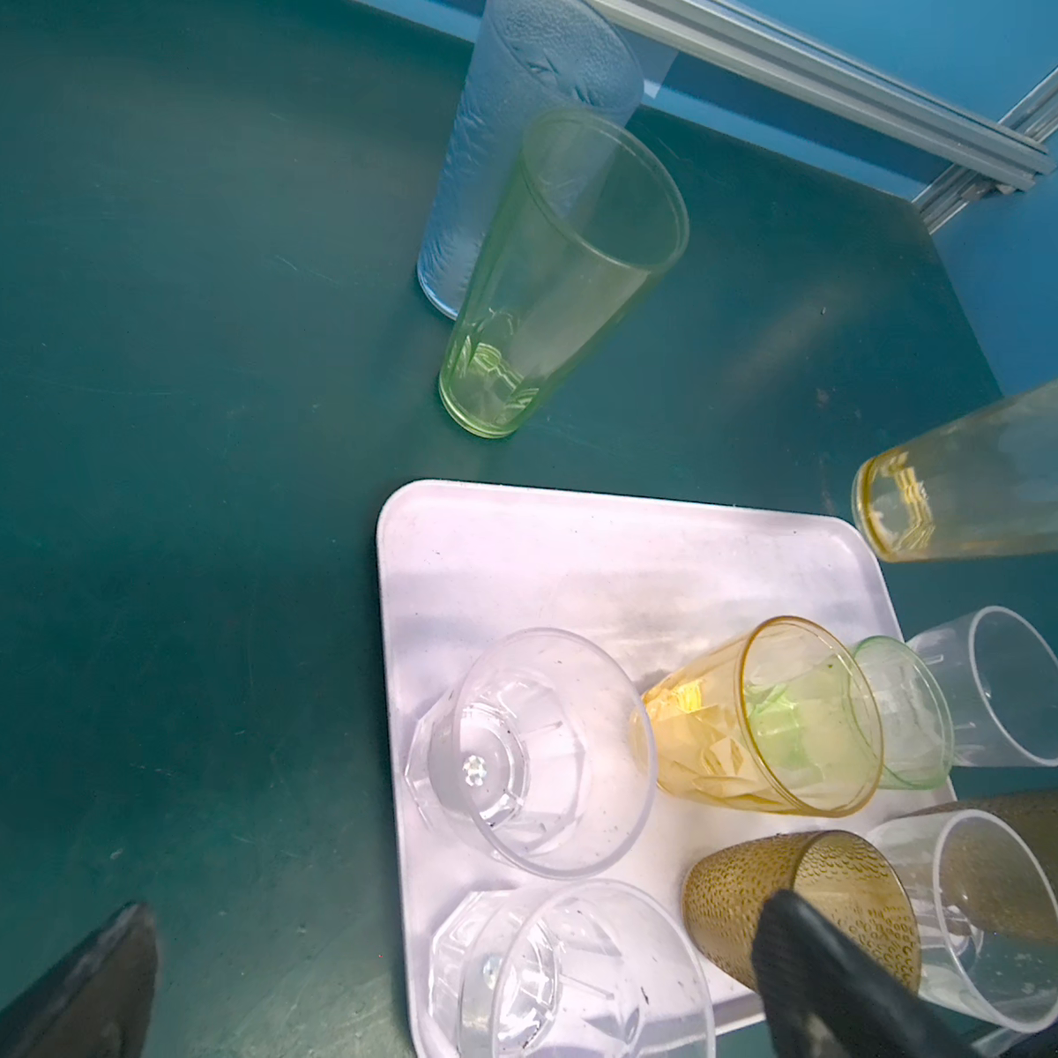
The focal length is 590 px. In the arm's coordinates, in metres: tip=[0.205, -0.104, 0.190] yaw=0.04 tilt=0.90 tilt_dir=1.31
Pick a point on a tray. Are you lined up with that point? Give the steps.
Tray: at (658, 578)
Spot straight below the gripper: (298, 874)
Offset right in the image ≈ 0.204 m
Offset up in the image ≈ 0.150 m
Image right, in the arm's axes = (cos(yaw), sin(yaw)) = (cos(0.04), sin(0.04)) = (0.999, 0.040)
Image up, in the arm's axes = (-sin(yaw), cos(yaw)) = (-0.040, 0.999)
Move = offset right × image right + offset up × image up = 0.204 × (0.999, 0.040) + 0.150 × (-0.040, 0.999) = (0.198, 0.158) m
New position = tip + move = (0.205, -0.104) + (0.198, 0.158) = (0.403, 0.054) m
Distance to move = √(0.198² + 0.158²) = 0.253 m
Lined up (within 0.02 m)? 0.253 ≥ 0.02, so no
